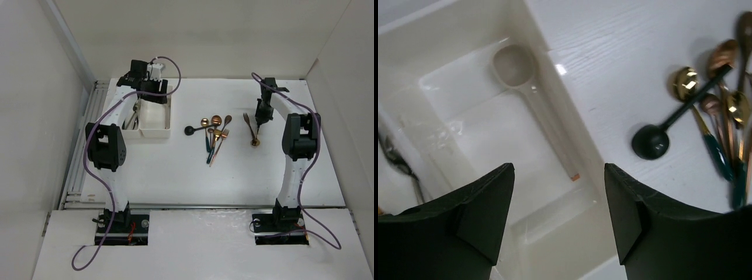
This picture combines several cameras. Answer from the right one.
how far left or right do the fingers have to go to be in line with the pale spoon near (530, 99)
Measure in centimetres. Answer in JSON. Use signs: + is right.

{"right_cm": -3.7}

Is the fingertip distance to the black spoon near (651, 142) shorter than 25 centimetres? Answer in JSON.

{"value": true}

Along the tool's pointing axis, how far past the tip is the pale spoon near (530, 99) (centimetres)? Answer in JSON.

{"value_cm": 13.2}

